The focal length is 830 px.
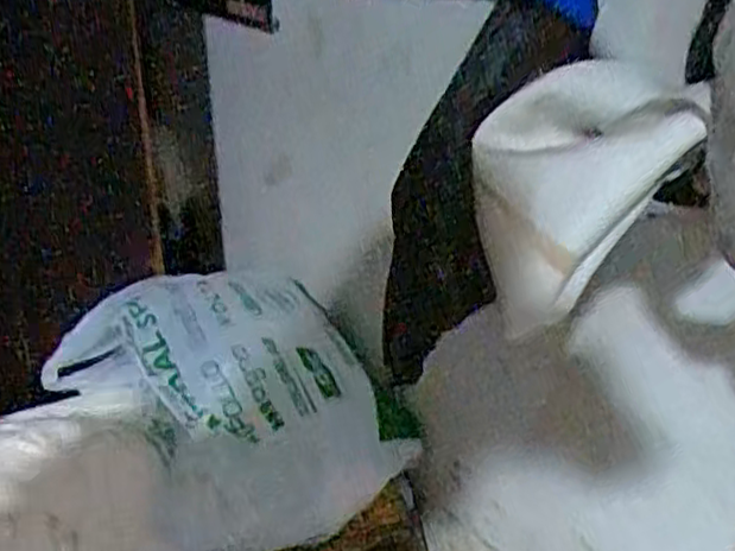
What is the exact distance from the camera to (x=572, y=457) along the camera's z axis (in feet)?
2.29

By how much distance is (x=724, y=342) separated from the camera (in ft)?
1.79

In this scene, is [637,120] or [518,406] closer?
[637,120]

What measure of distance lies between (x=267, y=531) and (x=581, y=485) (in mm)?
301

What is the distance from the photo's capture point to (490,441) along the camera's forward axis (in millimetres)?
784

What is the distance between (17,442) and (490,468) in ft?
1.49

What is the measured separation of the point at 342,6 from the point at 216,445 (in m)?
0.43

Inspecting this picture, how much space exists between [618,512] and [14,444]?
55.3cm

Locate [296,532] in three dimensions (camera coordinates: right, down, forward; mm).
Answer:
(-69, 248, 803)

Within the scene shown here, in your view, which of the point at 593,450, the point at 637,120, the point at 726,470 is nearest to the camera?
the point at 637,120

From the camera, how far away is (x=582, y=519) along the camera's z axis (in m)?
0.69

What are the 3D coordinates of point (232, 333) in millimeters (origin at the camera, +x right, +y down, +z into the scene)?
(-140, 59, 856)

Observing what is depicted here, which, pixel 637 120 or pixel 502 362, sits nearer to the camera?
pixel 637 120

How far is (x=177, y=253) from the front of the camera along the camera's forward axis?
1078 millimetres

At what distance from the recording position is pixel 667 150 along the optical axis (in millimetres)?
303

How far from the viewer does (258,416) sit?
0.83 metres

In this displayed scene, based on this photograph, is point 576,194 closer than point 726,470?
Yes

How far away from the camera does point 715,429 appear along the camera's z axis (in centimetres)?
56.7

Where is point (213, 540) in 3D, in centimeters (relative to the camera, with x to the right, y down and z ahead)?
(-14.7, 25.2, 79.0)

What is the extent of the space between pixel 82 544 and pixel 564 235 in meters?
0.63

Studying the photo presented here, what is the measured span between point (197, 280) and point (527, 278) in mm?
636

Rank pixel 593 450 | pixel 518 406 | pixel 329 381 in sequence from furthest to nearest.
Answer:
pixel 329 381 → pixel 518 406 → pixel 593 450

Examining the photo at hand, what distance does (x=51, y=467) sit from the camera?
79.2 cm
